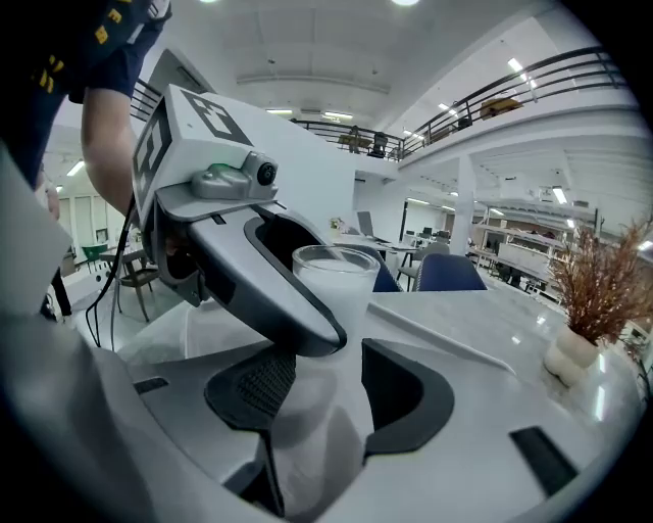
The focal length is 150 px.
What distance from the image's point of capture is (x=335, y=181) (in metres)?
2.677

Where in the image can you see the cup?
(342, 281)

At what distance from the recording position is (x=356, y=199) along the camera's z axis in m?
5.093

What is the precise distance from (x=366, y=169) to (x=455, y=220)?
2822 mm

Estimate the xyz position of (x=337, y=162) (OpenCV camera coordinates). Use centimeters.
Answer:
(19.1, -187.1, 256.0)

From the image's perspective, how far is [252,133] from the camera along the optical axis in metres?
2.116

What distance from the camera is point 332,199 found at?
2795 millimetres

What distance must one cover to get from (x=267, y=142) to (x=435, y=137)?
3.875 m

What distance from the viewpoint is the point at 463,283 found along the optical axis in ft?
1.610

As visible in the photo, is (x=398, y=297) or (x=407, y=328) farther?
(x=398, y=297)

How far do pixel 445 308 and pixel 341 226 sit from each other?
1092mm

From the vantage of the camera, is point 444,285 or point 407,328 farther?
point 444,285

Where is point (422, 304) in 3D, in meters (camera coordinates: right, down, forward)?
(0.219, 0.094, 0.312)

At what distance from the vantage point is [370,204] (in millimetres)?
5215

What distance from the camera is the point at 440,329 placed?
0.228 meters

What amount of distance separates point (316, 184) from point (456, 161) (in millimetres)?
2827

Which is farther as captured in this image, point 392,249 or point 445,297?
point 392,249

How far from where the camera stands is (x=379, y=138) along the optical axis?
380.7 centimetres
